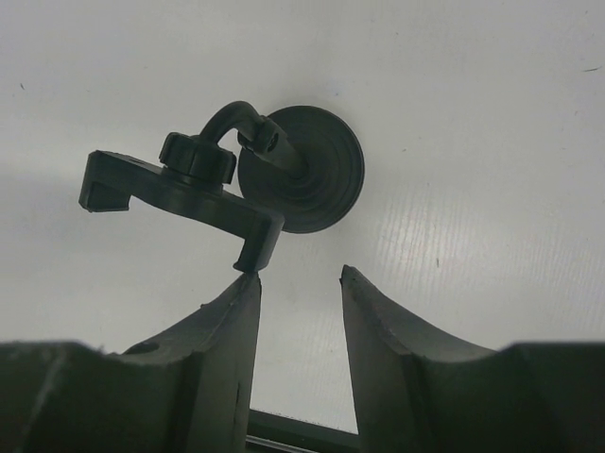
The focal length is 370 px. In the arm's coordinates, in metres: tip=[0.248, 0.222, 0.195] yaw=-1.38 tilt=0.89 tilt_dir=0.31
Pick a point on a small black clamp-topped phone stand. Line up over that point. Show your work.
Small black clamp-topped phone stand: at (318, 192)
Where the gripper would land: (332, 251)
Offset right in the picture ≈ -0.012 m
Offset up in the picture ≈ 0.050 m
Picture right, in the arm's axes = (cos(yaw), sin(yaw)) = (cos(-1.38), sin(-1.38)) = (0.190, -0.982)
Picture up, in the arm's axes = (-sin(yaw), cos(yaw)) = (0.982, 0.190)
Move = offset right × picture right + offset up × picture up = -0.012 × (0.190, -0.982) + 0.050 × (0.982, 0.190) = (0.047, 0.021) m
Goal = tip + move = (0.248, 0.222) + (0.047, 0.021) = (0.295, 0.243) m
Length of the move = √(0.047² + 0.021²) = 0.051 m
Lined up to begin with (within 0.02 m)? 0.051 ≥ 0.02, so no
